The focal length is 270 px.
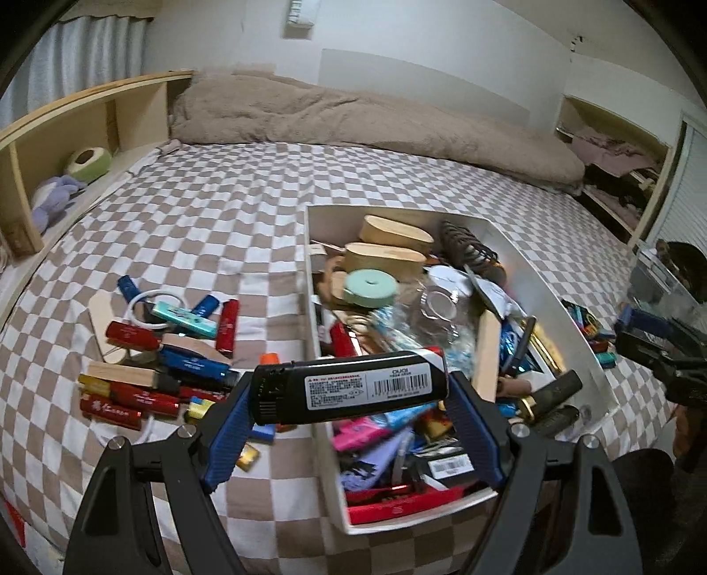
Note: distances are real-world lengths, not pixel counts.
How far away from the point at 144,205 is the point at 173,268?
26.9 centimetres

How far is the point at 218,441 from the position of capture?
0.07m

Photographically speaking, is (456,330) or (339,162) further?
(339,162)

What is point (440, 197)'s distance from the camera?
2.145ft

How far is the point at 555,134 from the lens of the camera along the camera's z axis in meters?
1.07

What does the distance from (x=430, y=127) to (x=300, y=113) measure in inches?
19.35

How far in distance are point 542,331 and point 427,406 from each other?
7.60 inches

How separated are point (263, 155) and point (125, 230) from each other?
1.596 ft

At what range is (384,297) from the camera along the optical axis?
0.24 metres

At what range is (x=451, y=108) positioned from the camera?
3.371 ft

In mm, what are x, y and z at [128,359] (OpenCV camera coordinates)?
(-238, 60, 215)

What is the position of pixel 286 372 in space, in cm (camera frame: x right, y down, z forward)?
(-2.4, 2.5, 9.7)

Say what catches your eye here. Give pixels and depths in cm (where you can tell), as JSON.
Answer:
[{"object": "mint green tape roll", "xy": [370, 288], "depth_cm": 24.4}, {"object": "white barcode label", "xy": [348, 386], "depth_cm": 9.9}, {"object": "white rectangular cardboard box", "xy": [587, 354]}]

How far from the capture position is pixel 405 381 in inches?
4.02

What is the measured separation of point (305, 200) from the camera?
0.54 m

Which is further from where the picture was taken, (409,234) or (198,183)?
(198,183)

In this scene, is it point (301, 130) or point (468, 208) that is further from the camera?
point (301, 130)

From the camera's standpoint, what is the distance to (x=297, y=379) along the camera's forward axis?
3.80 inches
